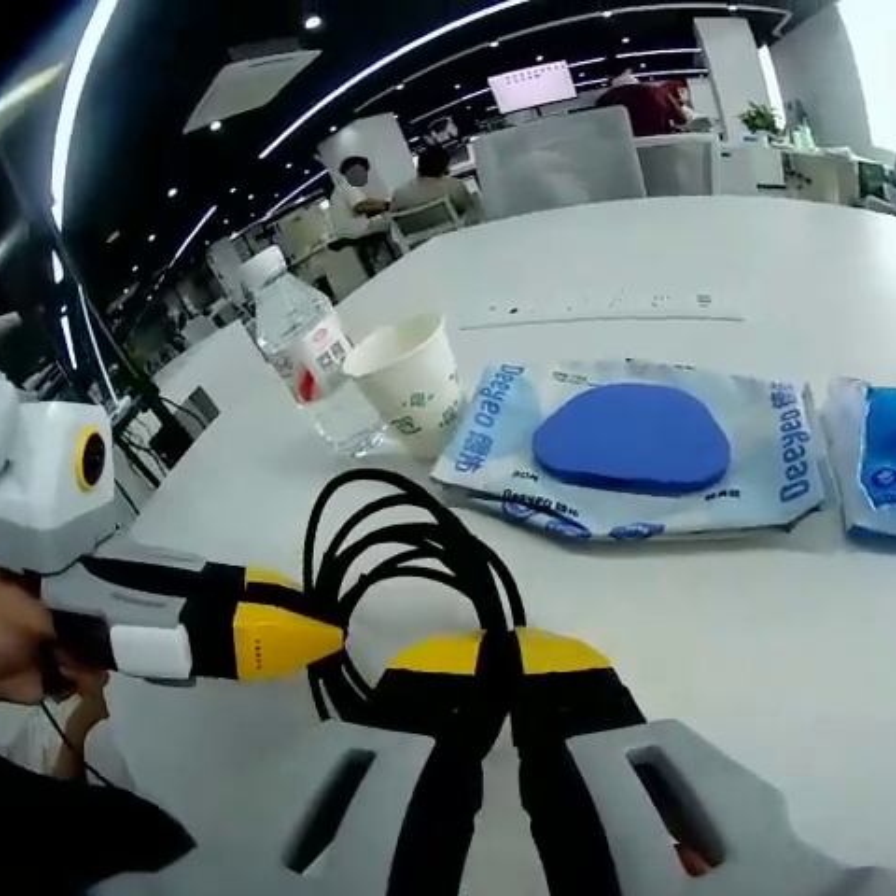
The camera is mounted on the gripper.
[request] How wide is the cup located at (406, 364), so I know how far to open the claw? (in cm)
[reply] 6.2
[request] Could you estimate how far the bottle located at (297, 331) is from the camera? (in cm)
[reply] 24.4
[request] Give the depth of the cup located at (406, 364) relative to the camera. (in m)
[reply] 0.230
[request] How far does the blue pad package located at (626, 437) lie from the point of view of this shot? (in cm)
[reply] 21.5
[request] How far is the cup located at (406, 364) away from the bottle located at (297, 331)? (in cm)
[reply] 9.1
